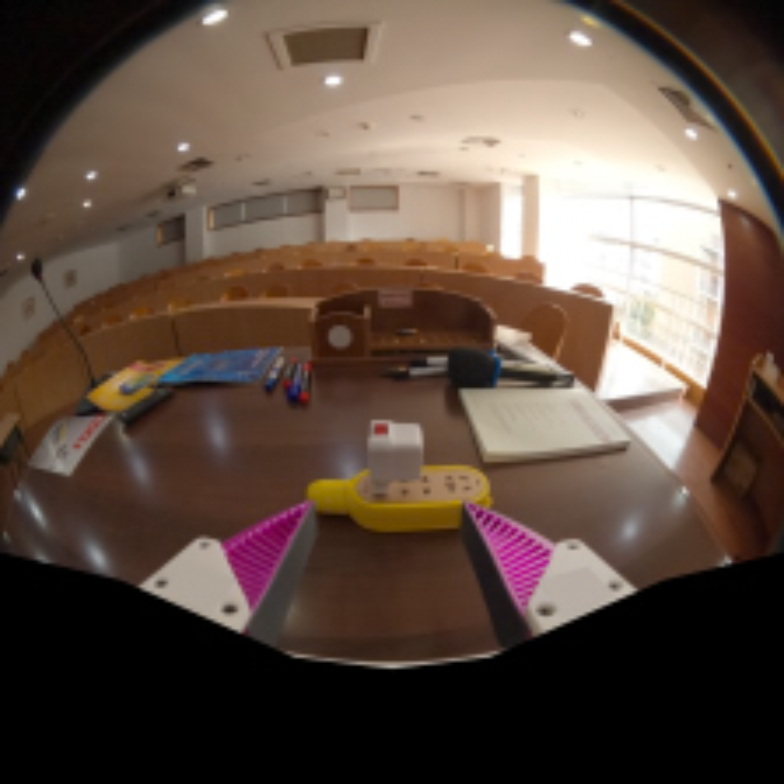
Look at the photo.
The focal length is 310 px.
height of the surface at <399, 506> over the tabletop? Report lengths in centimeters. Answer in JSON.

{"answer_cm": 3.2}

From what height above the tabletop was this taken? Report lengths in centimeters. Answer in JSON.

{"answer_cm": 25.3}

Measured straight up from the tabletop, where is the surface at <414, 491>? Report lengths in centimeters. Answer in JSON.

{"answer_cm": 3.3}

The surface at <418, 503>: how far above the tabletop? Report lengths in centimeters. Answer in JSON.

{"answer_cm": 3.2}

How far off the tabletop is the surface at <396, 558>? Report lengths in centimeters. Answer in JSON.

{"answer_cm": 0.0}

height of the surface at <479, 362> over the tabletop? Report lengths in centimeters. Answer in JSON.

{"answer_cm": 4.8}

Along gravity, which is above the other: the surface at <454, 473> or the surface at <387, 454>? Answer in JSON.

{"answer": "surface at <387, 454>"}

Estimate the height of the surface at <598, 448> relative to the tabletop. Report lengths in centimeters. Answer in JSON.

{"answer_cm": 0.0}

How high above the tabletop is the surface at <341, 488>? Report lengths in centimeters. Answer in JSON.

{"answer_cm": 3.3}

